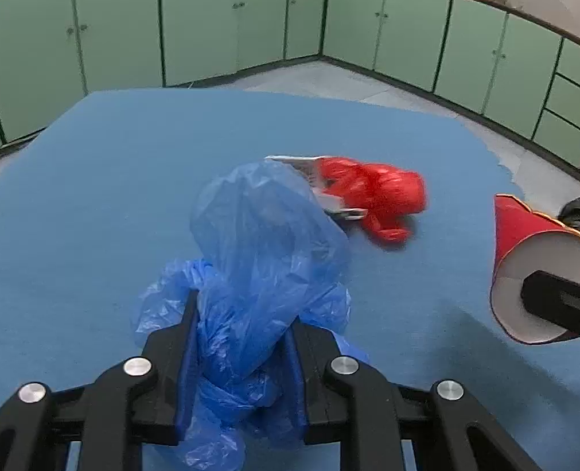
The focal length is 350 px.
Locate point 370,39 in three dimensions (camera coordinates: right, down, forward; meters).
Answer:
(0.556, -1.224, 1.965)

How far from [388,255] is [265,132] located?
190mm

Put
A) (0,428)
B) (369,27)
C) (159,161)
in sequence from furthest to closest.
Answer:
(369,27), (159,161), (0,428)

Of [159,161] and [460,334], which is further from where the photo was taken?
[159,161]

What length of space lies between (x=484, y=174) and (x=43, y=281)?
40.9cm

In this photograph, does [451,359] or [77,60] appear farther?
[77,60]

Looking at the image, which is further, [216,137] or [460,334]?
[216,137]

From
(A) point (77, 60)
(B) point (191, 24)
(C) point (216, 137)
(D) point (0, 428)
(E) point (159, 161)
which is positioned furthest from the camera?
(B) point (191, 24)

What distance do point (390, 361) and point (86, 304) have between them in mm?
173

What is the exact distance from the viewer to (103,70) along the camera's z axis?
122.3 centimetres

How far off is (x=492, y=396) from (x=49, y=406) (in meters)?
0.205

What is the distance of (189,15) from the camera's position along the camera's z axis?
1.364 m

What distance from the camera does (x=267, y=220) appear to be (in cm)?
9.6

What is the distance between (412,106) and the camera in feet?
5.936

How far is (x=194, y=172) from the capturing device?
11.23 inches

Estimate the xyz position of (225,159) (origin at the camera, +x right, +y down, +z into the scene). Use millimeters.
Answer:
(-57, -68, 305)

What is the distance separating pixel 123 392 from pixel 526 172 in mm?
1862

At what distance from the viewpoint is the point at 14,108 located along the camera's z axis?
3.254 feet

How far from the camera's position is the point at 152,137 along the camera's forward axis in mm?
324

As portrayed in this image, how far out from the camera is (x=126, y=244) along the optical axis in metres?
0.215

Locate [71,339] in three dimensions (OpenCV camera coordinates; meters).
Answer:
(-0.114, 0.058, 0.157)

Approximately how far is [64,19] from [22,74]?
270 mm

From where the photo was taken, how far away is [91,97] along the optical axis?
0.397 metres
